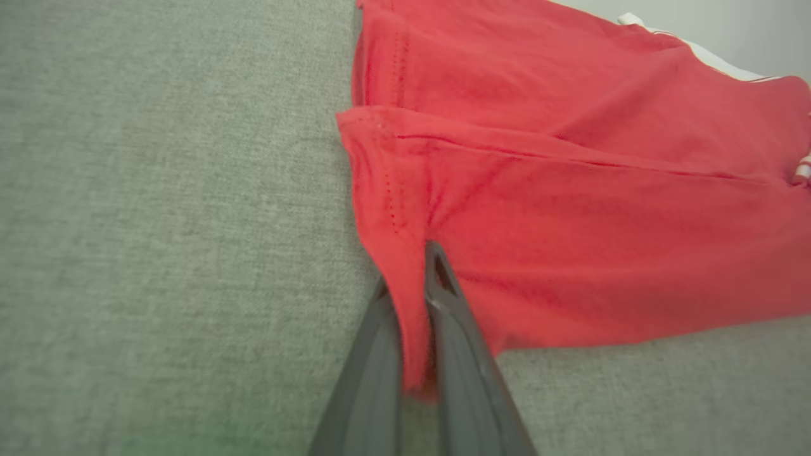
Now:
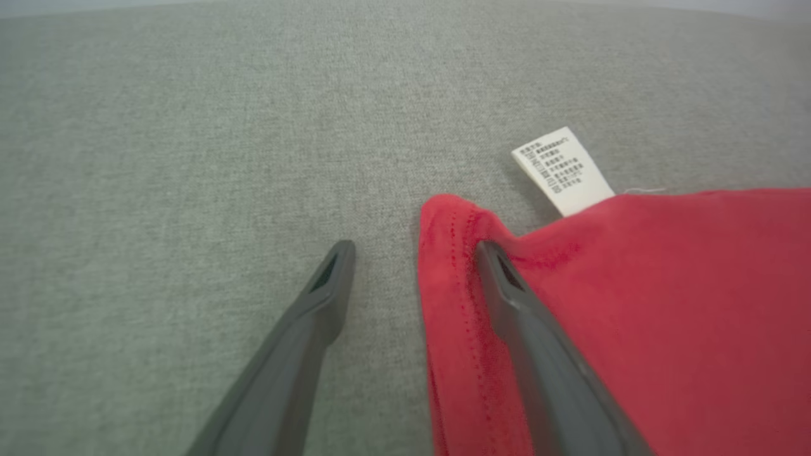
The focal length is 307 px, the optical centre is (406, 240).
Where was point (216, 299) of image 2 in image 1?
[263, 23]
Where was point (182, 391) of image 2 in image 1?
[231, 49]
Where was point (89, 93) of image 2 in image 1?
out of view
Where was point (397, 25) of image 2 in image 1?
out of view
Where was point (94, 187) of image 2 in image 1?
out of view
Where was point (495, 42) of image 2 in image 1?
out of view
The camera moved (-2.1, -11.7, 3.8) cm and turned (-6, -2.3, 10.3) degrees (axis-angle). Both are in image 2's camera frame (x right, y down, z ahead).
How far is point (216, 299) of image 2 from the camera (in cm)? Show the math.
Match in image 1: (263, 23)
Lens distortion: small
Corrected for the turn = (263, 23) rotated by (6, 2.3, -10.3) degrees = (226, 7)
Parallax in y = 7 - 299 = -292 px
Pixels from centre = 7 - 240 = -233 px
Depth = (focal length * move down - pixels from centre * move ahead) / parallax = (307 * (-11.7) - (-233) * 3.8) / (-292) = (-3591.9 - (-885.4)) / (-292) = -2706.5 / (-292) = 9.3 cm
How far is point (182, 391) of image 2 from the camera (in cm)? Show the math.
Match in image 1: (231, 49)
Lens distortion: too large to triangulate
Depth ~ 7.8 cm
